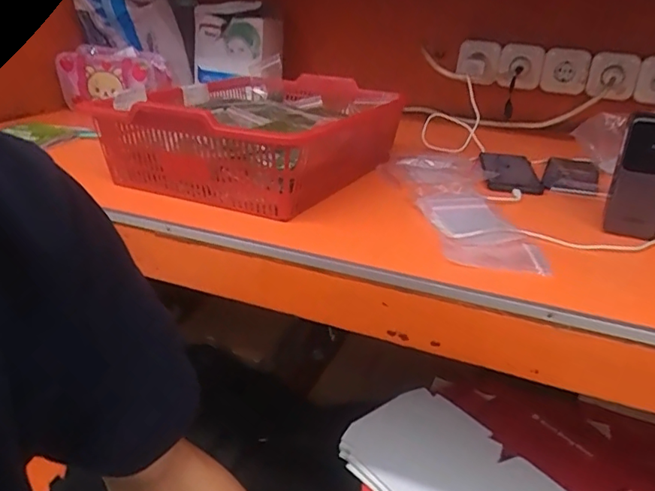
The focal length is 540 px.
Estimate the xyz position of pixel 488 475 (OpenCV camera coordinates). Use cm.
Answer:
(21.3, 30.4, 72.0)

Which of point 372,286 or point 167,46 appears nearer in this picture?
point 372,286

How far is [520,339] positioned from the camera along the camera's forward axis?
45.6 centimetres

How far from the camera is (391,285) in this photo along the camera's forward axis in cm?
49.4

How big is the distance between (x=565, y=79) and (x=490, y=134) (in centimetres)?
19.6

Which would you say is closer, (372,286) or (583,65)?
(372,286)

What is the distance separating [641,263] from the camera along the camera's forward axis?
2.556 ft

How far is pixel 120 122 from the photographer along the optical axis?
0.65 m

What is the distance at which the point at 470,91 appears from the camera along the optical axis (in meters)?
1.04

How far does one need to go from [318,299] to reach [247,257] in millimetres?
84

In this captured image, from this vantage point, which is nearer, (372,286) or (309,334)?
(372,286)

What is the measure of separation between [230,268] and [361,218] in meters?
0.30

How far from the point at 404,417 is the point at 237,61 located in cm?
83.1

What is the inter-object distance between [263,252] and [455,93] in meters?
0.67

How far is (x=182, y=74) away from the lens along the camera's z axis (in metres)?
1.24

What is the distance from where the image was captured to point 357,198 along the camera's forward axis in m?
0.83

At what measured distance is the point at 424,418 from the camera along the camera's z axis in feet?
2.67

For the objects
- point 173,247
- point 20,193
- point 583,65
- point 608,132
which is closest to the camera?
point 20,193

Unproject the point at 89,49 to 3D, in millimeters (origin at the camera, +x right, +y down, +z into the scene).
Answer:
(-468, -385, 1071)

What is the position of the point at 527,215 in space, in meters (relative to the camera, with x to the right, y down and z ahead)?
(0.290, -0.043, 0.787)

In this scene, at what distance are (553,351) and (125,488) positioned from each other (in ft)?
1.20

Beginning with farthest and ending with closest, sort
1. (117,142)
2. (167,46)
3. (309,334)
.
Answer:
1. (309,334)
2. (167,46)
3. (117,142)

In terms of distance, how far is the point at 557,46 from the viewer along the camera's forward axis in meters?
1.16
